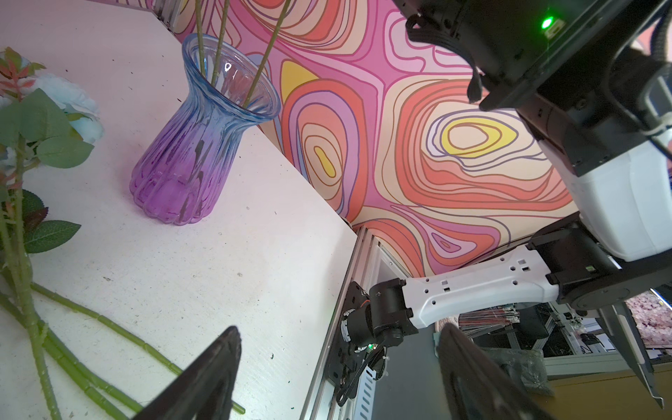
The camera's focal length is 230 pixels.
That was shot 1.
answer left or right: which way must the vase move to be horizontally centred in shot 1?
right

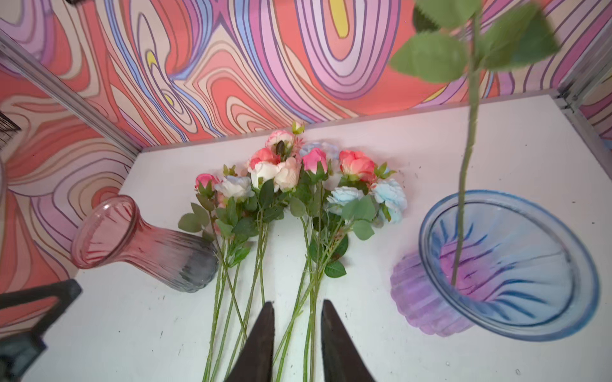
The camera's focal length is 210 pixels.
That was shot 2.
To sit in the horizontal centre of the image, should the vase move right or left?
right

